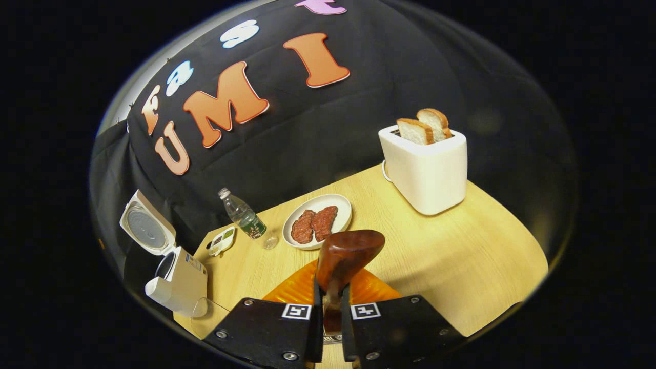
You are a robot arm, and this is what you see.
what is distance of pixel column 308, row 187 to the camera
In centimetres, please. 69 cm
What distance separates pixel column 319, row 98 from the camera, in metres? 0.50 m
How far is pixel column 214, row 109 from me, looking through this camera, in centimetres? 47 cm
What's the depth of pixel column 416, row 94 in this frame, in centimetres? 47 cm
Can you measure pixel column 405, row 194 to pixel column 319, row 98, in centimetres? 46 cm
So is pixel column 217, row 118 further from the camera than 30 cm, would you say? Yep
